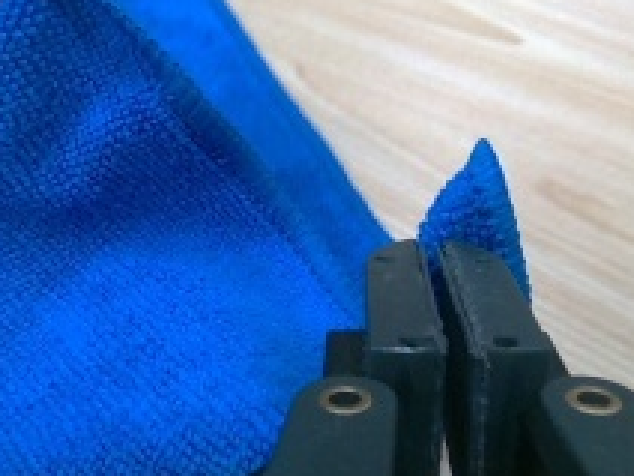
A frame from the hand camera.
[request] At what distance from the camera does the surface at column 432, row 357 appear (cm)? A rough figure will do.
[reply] Approximately 8 centimetres.
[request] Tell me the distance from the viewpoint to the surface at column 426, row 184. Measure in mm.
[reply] Roughly 184 millimetres from the viewpoint.
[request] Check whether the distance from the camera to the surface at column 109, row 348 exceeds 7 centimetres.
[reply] Yes
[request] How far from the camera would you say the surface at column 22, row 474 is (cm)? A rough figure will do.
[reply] Looks like 12 centimetres.
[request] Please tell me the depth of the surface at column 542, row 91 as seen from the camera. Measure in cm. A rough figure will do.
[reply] Estimated at 20 centimetres.
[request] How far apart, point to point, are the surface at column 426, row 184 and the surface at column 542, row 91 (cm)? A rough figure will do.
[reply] Estimated: 5 centimetres.
